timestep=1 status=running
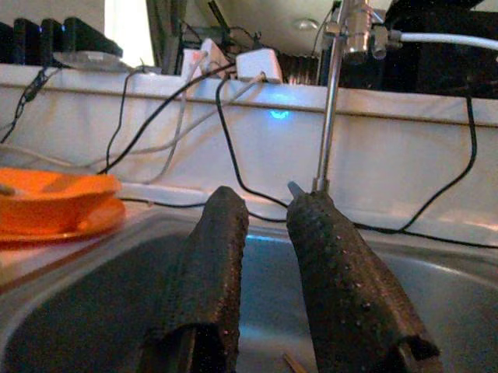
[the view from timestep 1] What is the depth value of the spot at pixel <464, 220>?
20 inches, roughly.
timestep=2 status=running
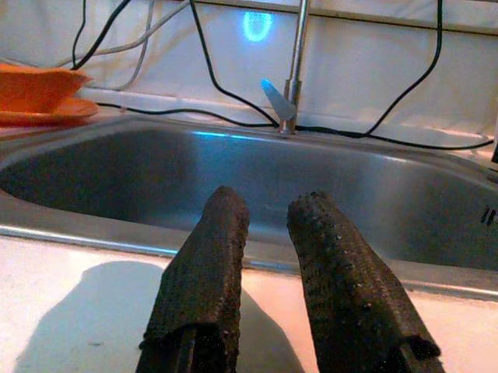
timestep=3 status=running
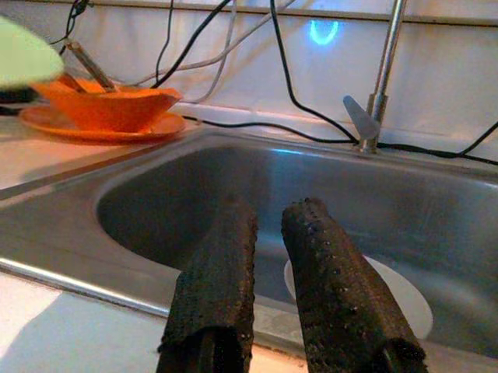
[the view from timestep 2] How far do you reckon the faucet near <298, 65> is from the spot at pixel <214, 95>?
The distance is about 6 inches.
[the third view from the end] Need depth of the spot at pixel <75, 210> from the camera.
Maybe 14 inches.
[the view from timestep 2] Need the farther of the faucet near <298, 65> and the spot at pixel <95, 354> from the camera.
The faucet near <298, 65> is the more distant one.
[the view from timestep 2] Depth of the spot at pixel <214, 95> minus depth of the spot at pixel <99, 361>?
By about 19 inches.
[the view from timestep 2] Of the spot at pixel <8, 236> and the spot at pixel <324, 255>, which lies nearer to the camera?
The spot at pixel <324, 255> sits closer.
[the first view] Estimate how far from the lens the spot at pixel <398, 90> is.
Approximately 22 inches.
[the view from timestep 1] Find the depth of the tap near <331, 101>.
About 18 inches.
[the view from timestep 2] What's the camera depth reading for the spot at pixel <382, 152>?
About 18 inches.
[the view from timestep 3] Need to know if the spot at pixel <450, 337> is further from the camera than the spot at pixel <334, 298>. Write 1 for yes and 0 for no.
1
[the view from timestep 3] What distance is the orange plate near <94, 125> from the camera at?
About 14 inches from the camera.
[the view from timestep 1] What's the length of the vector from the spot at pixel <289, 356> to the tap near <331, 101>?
About 15 inches apart.
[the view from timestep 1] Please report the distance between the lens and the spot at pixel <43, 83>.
Its depth is about 21 inches.
